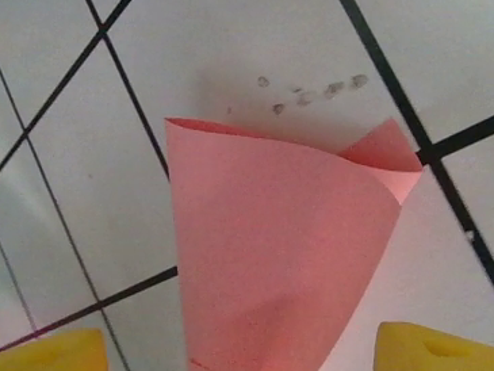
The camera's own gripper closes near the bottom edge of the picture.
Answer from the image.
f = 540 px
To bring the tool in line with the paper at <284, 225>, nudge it right.
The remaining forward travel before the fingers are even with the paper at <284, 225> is 7 centimetres.
